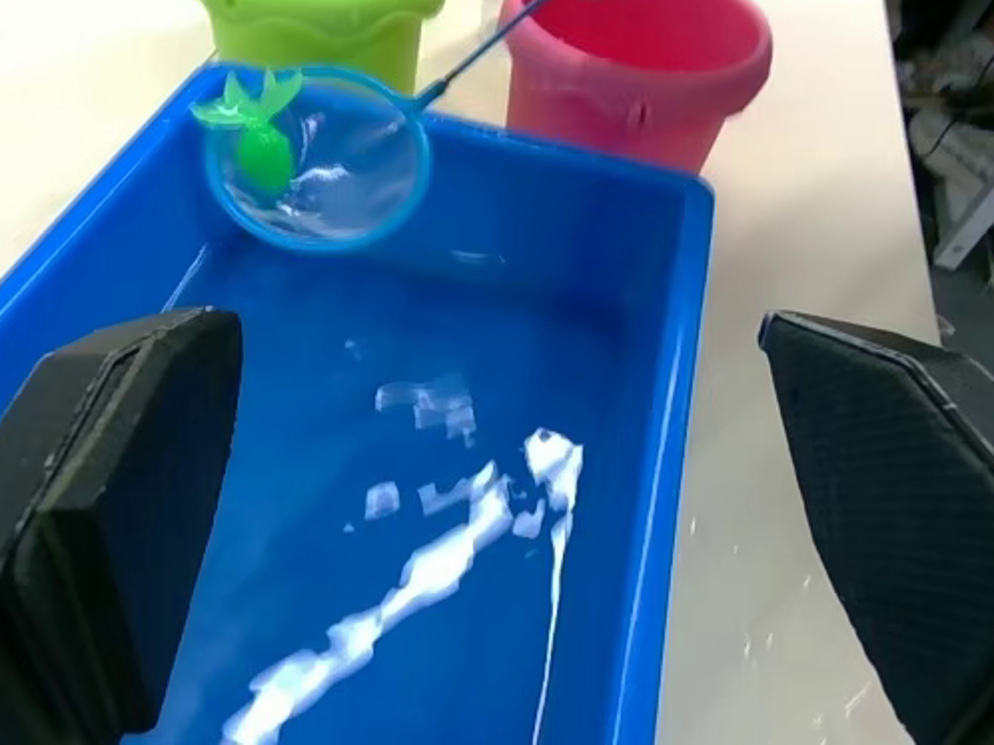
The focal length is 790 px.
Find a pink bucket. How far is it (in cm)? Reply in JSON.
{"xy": [635, 72], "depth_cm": 28.2}
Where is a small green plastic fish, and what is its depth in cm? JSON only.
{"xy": [264, 152], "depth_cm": 27.4}
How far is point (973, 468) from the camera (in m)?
0.06
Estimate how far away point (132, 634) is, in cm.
6.5
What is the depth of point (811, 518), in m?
0.09
